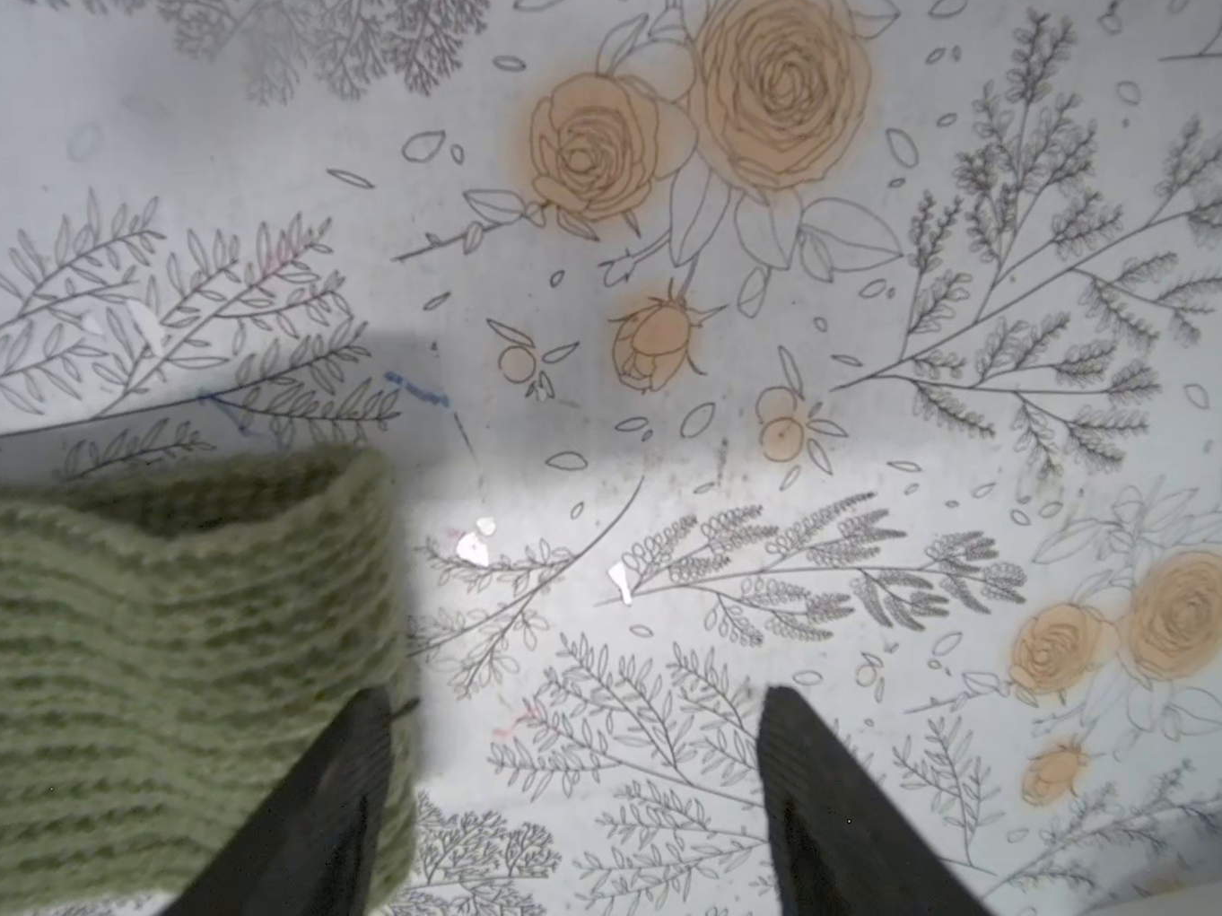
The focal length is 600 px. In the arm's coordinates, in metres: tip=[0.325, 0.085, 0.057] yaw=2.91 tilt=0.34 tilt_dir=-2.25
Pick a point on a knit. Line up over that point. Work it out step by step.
Knit: pixel (30, 682)
Going straight down, the gripper lands at: (550, 581)
Error right in the picture ≈ -0.103 m
Error up in the picture ≈ -0.010 m
Picture right, in the arm's axes = (cos(yaw), sin(yaw)) = (cos(2.91), sin(2.91)) = (-0.973, 0.230)
Picture up, in the arm's axes = (-sin(yaw), cos(yaw)) = (-0.230, -0.973)
Move = error right × picture right + error up × picture up = -0.103 × (-0.973, 0.230) + (-0.010) × (-0.230, -0.973) = (0.103, -0.014) m
New position = tip + move = (0.325, 0.085) + (0.103, -0.014) = (0.428, 0.071) m
Distance to move = √(0.103² + (-0.014)²) = 0.104 m
Lined up already (within 0.02 m)? 0.104 ≥ 0.02, so no
